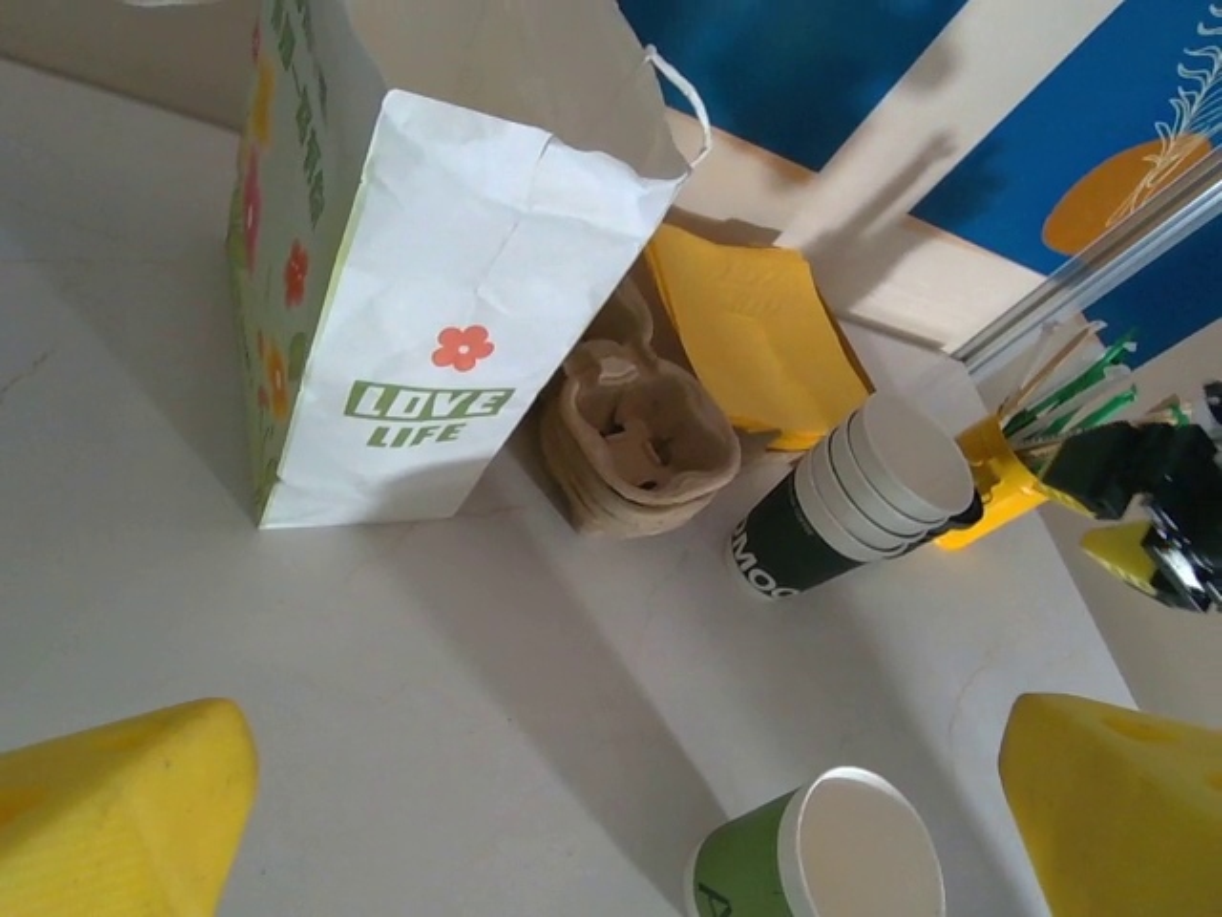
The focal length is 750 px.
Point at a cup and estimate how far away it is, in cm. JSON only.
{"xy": [837, 849], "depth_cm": 35.8}
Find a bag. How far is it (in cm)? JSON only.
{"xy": [461, 167], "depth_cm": 23.5}
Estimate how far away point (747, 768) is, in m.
0.46
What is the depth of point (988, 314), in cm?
92.5
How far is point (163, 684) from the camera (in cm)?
33.2
